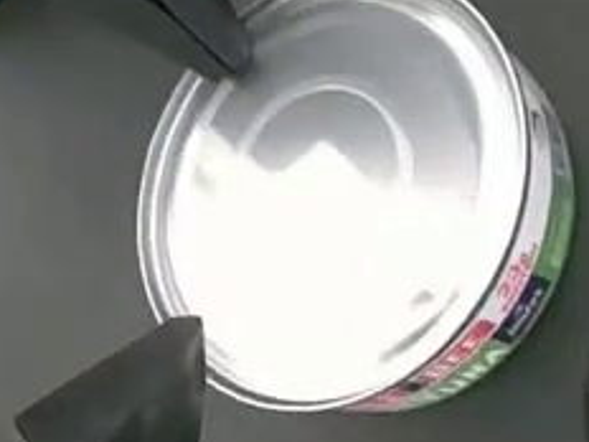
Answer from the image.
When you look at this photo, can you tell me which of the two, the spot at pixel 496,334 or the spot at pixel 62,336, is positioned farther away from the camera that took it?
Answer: I'd go with the spot at pixel 62,336.
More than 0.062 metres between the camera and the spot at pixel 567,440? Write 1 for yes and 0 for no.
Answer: 1
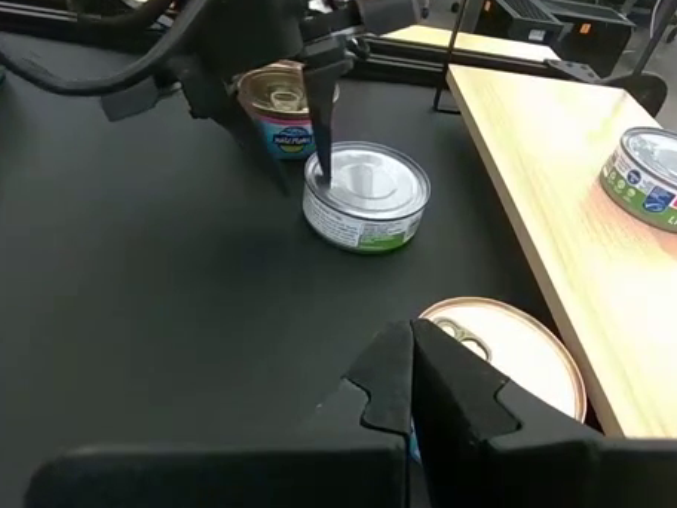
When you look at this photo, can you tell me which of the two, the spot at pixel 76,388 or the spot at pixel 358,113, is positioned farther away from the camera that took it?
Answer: I'd go with the spot at pixel 358,113.
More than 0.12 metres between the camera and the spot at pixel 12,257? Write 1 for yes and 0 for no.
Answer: 1
